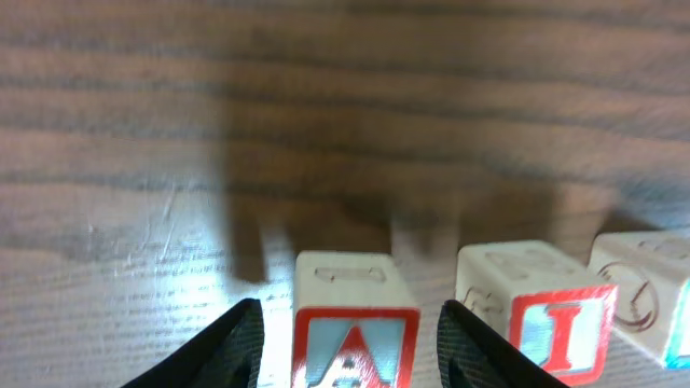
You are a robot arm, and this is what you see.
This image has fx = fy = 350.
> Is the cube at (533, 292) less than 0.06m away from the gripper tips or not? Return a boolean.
True
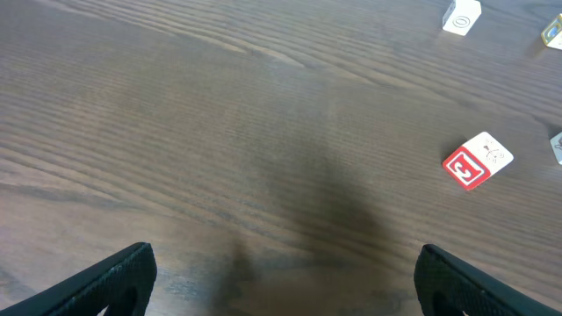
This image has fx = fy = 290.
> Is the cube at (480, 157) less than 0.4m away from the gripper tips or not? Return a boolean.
True
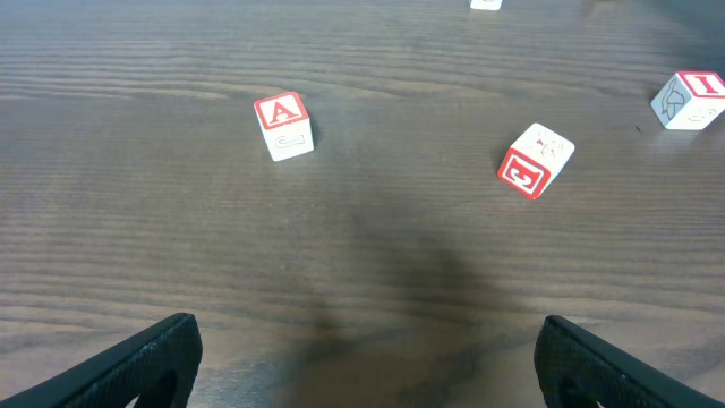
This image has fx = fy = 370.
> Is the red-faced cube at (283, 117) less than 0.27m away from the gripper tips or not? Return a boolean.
True
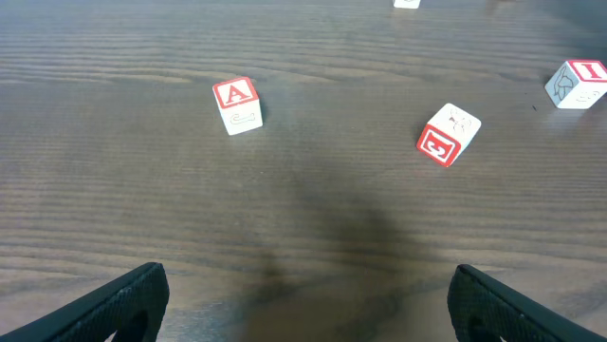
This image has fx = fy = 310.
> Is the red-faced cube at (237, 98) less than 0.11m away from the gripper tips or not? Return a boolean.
False
